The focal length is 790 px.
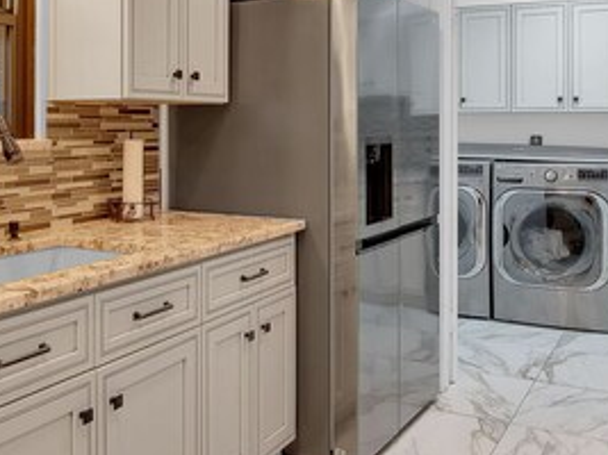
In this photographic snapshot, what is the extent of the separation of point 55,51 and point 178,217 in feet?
2.54

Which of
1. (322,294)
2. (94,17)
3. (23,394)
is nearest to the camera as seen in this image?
(23,394)

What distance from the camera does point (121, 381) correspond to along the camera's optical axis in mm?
2047

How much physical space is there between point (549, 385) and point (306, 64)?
2.06 meters

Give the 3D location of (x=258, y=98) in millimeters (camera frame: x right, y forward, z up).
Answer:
(-172, 2907, 487)

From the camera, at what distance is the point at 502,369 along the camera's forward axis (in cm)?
412

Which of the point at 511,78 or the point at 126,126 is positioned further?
the point at 511,78

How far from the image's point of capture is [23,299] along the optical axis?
1683 mm

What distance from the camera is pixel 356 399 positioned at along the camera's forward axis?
2.98 m

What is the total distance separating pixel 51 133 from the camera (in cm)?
260

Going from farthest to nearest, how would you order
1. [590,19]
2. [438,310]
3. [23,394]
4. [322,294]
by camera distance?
[590,19], [438,310], [322,294], [23,394]

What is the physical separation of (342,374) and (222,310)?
69cm

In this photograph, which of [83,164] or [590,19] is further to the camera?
[590,19]

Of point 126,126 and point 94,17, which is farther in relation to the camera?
point 126,126

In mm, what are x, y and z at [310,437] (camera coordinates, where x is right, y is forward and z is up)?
(21, 2992, -746)

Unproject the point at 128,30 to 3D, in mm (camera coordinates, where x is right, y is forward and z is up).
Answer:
(-557, 2412, 626)

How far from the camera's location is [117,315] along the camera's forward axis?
6.60 ft

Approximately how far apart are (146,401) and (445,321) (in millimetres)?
1989

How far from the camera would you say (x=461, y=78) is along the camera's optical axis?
5259 millimetres

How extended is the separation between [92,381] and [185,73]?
1164mm

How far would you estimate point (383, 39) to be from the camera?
9.68 ft

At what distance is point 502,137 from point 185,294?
142 inches

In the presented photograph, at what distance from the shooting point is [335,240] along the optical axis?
2.87m
